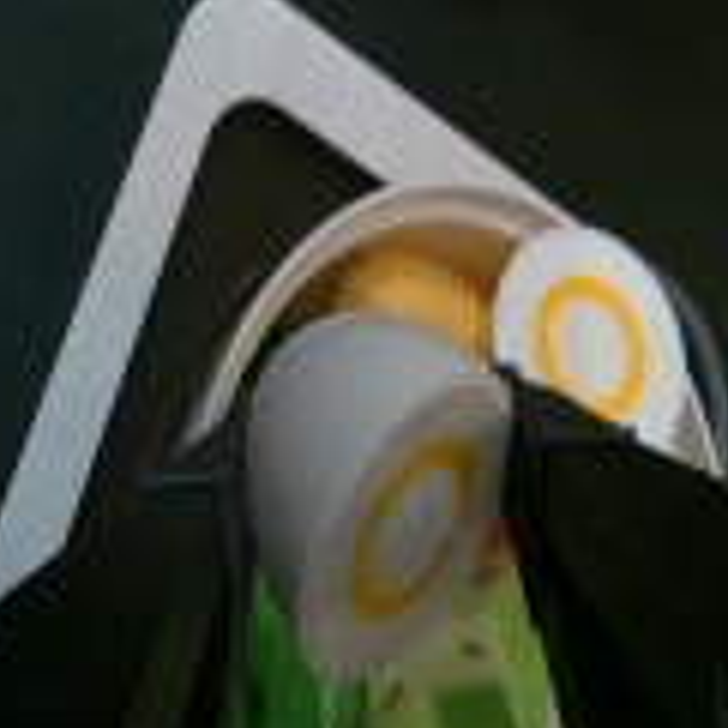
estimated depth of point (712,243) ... 306 mm.
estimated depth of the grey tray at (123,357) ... 221 mm.
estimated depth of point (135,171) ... 226 mm.
